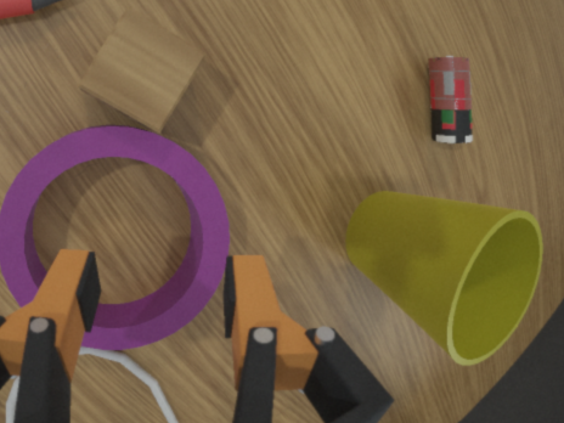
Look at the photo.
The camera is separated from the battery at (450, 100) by 21.7 centimetres.
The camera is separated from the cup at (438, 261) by 15.8 centimetres.
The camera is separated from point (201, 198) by 16.5 centimetres.
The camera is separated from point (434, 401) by 32.9 centimetres.
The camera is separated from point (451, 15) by 23.3 centimetres.
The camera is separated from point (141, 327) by 16.7 centimetres.
